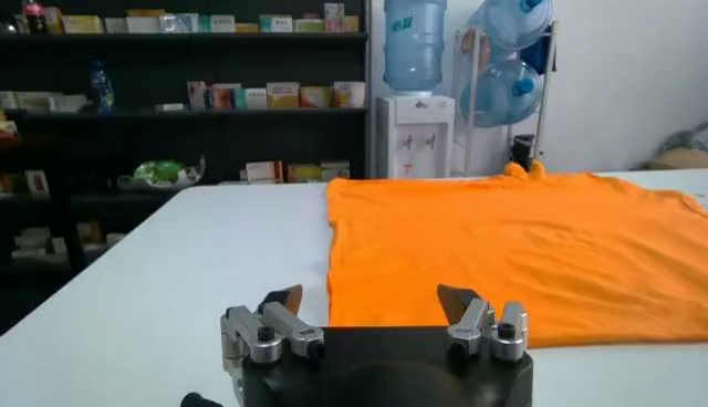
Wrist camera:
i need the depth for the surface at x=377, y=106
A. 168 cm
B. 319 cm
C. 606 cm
A.
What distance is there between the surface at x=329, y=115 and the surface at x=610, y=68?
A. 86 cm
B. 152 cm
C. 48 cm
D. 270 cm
B.
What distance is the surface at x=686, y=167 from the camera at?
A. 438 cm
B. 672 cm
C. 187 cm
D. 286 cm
C.
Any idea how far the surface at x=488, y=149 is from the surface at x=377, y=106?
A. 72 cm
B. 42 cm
A.
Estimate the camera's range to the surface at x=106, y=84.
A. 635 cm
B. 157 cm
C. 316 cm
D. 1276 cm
B.
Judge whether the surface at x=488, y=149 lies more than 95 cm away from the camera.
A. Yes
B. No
A.
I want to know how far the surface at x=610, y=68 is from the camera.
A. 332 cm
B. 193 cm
B.
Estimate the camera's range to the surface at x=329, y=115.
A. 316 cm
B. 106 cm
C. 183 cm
C.
